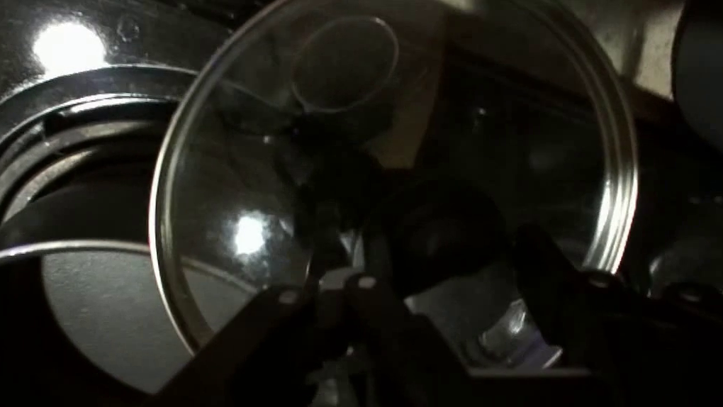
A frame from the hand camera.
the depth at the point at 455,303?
16.5 centimetres
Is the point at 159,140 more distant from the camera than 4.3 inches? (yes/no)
yes
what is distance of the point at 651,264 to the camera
34.7 centimetres
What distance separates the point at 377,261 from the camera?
14.2 centimetres
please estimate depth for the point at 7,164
26.3 centimetres
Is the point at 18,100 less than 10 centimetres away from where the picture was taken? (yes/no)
no
